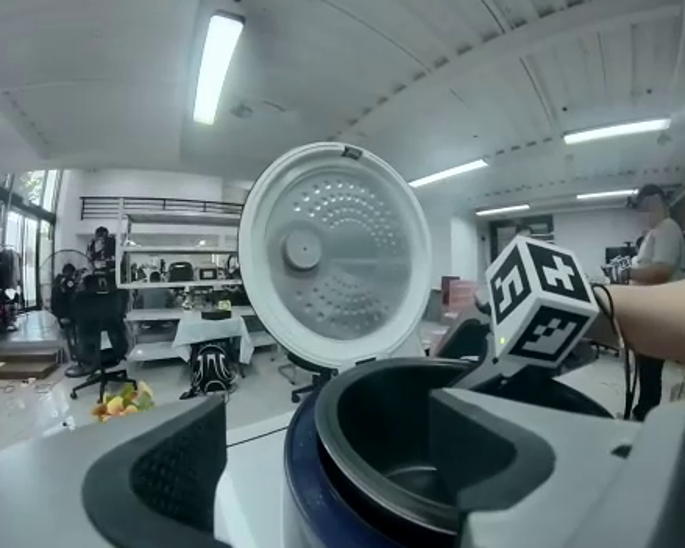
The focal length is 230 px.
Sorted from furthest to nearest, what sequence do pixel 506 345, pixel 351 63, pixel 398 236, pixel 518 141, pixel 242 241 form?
1. pixel 518 141
2. pixel 351 63
3. pixel 398 236
4. pixel 242 241
5. pixel 506 345

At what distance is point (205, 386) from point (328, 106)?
3.116 meters

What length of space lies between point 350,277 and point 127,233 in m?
3.422

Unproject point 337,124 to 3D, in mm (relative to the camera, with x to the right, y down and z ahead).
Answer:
(-41, -1836, 2614)

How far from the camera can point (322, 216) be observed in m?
0.266

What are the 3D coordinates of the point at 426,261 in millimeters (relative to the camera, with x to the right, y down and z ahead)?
(126, -19, 342)

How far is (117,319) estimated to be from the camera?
1.577 meters

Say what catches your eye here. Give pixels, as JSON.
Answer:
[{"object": "cooker wall", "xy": [350, 542]}]

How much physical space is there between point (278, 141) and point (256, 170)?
2.572ft

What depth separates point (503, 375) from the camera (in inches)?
7.37

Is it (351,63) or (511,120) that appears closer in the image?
(351,63)

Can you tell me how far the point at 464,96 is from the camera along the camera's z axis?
77.10 inches

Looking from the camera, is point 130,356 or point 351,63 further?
point 130,356

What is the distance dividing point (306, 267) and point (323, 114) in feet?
9.326

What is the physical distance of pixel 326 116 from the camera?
8.020ft

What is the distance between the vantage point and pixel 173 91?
5.106 ft

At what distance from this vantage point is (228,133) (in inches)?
100.00

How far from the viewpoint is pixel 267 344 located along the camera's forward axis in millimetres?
3028
